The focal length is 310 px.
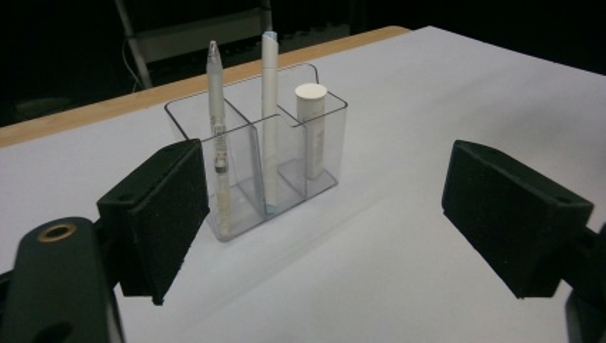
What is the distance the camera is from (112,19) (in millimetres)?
1495

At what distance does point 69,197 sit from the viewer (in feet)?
0.964

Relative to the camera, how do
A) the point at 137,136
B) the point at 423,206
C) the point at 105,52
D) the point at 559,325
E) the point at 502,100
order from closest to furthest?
the point at 559,325, the point at 423,206, the point at 137,136, the point at 502,100, the point at 105,52

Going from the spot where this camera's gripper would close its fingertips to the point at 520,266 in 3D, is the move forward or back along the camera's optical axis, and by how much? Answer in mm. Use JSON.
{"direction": "back", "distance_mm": 40}

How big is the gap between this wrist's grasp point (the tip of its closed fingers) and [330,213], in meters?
0.167

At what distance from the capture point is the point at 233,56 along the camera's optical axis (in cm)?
224.3

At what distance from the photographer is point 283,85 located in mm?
272

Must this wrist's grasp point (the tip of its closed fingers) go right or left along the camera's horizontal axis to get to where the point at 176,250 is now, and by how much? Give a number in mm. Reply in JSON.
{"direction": "left", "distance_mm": 44}

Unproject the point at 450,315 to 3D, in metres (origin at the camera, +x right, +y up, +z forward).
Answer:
(0.100, -0.097, 0.206)

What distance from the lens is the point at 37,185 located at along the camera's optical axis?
30.8 centimetres

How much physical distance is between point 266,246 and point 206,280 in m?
0.052

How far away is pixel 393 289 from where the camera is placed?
220 millimetres

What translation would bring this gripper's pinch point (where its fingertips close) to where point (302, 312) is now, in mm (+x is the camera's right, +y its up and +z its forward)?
(-10, -89, 96)

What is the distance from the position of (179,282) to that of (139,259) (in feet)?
0.583

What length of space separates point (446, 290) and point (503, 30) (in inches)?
34.97

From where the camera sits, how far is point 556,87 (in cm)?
45.1

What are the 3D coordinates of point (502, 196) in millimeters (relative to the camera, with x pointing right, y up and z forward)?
(50, -6, 76)

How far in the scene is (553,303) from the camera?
21.1 cm

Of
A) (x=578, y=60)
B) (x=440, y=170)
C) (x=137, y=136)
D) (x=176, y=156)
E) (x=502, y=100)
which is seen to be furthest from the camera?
(x=578, y=60)

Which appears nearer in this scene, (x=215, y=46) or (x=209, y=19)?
(x=215, y=46)

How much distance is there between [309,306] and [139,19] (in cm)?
185.7

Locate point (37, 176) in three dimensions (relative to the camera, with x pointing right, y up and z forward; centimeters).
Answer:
(-27.4, -0.6, 31.8)

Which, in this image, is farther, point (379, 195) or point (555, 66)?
point (555, 66)

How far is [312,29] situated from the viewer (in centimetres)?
261.5

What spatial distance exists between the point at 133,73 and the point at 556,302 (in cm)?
190.7

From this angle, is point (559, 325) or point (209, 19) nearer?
point (559, 325)

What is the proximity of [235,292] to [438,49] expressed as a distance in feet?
1.832
